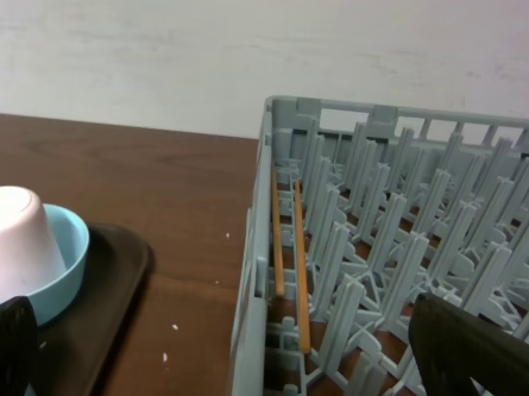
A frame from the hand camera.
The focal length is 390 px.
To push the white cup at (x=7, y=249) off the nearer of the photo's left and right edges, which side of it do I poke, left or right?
right
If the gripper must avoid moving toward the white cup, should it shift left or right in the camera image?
right
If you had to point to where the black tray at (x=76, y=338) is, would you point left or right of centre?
left
